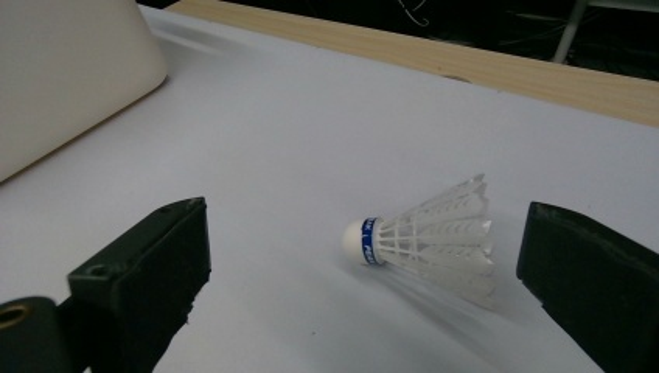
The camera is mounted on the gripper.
- Seen from the camera, which is farther off, the surface at x=582, y=210 or the surface at x=421, y=247?
- It would be the surface at x=582, y=210.
- Are the camera and the surface at x=348, y=205 more than 300 millimetres apart? Yes or no?
- No
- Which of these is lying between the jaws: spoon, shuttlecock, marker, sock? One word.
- Shuttlecock
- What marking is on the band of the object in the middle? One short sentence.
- The band is blue with white lettering.
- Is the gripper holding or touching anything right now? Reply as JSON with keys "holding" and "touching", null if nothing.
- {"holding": null, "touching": null}
- Please report the distance between the lens and the shuttlecock @ x=428, y=237. Use mm. Roughly is fine.
- Maybe 158 millimetres.
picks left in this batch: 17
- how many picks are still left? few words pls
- 17 picks left
